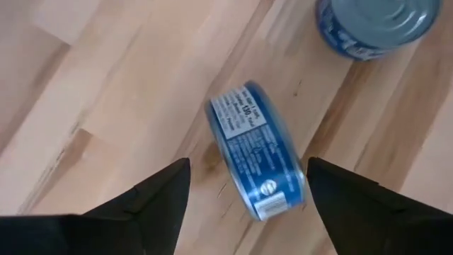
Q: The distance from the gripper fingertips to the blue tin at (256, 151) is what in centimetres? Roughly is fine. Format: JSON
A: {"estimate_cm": 1}
